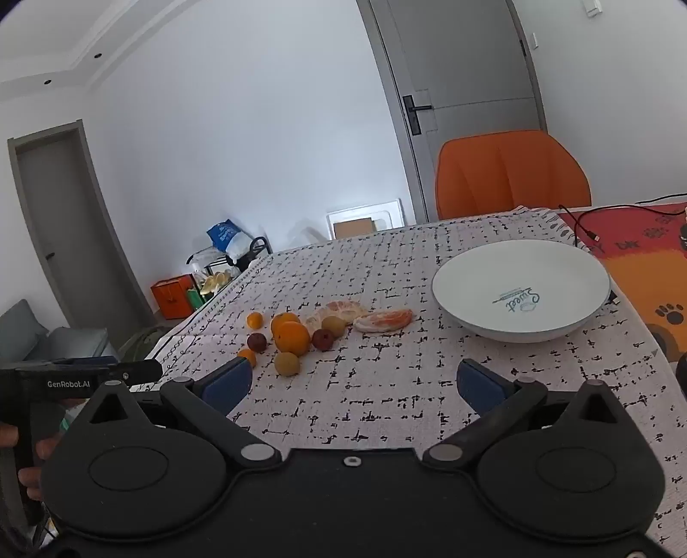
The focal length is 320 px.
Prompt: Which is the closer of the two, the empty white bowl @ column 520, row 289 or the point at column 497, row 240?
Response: the empty white bowl @ column 520, row 289

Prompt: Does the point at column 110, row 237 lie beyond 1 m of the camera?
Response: yes

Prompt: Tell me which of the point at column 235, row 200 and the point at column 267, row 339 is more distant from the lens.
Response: the point at column 235, row 200

